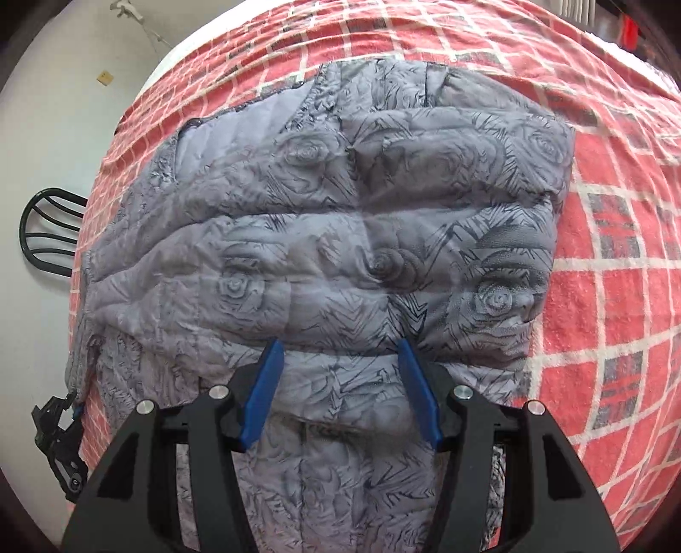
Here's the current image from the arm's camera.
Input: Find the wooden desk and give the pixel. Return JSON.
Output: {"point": null}
Input: Are the camera and the grey quilted jacket at pixel (x=341, y=255) less than 8.6 centimetres apart? Return JSON.
Output: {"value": false}
Input: So how far away from us is the point at (x=278, y=105) in this picture in centimetres? Return JSON.
Output: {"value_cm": 18.1}
